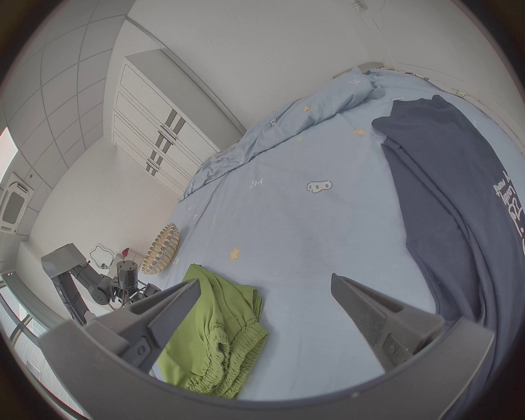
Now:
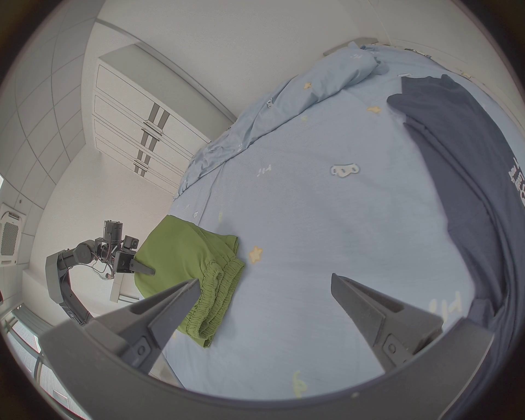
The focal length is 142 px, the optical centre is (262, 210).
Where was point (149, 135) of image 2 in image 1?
[164, 138]
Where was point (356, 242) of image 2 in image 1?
[314, 249]
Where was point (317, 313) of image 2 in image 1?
[271, 308]
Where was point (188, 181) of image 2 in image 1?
[194, 186]
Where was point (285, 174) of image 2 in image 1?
[271, 187]
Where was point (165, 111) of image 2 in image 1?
[181, 118]
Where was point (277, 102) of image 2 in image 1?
[279, 122]
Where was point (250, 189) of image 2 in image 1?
[242, 198]
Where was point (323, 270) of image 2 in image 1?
[282, 271]
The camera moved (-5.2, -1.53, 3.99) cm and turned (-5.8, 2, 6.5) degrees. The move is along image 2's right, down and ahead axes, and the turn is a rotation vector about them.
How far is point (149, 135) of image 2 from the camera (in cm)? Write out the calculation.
Same point in image 1: (164, 138)
Lens distortion: too large to triangulate
Depth ≈ 117.0 cm
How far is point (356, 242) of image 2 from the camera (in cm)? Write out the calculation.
Same point in image 1: (314, 249)
Lens distortion: too large to triangulate
Depth ≈ 16.8 cm
